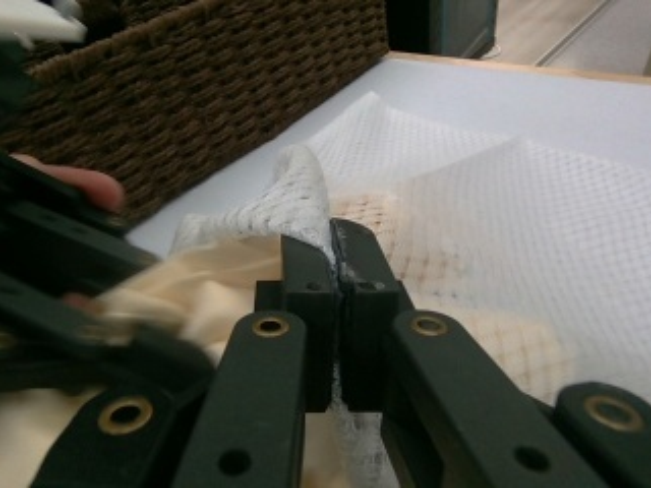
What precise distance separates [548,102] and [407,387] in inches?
14.06

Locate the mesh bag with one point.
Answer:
(529, 222)

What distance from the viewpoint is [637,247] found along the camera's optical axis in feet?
0.77

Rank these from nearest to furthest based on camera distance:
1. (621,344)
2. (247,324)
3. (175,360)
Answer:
(247,324) < (175,360) < (621,344)

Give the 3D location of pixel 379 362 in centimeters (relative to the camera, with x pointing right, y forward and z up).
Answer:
(1.0, 8.1, -2.2)

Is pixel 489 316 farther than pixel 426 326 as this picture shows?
Yes

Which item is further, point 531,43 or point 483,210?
point 531,43

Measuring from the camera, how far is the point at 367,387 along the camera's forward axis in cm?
8.2

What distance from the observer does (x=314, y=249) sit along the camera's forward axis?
0.318ft

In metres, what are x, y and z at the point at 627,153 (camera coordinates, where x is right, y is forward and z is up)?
(0.192, 0.293, 0.058)

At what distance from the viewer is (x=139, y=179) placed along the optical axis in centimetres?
30.6

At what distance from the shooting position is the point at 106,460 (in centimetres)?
4.8

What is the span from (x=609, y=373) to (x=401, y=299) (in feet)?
0.50

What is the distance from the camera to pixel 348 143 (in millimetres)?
360

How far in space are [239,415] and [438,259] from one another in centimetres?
20.6

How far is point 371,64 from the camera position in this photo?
45.2cm

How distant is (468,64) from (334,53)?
133mm

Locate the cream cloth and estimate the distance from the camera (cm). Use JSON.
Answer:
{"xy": [173, 291], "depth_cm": 12.0}

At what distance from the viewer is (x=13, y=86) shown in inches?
4.31
